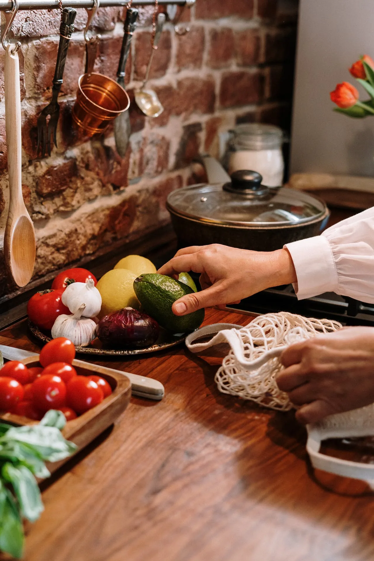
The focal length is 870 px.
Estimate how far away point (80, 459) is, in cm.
96.4
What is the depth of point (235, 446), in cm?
98.9
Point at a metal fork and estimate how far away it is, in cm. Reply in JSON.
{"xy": [56, 87], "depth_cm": 125.4}
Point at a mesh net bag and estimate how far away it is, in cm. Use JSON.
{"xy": [258, 353], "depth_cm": 109.1}
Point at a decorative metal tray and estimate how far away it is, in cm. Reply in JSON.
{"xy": [99, 348], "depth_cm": 115.1}
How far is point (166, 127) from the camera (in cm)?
164.0
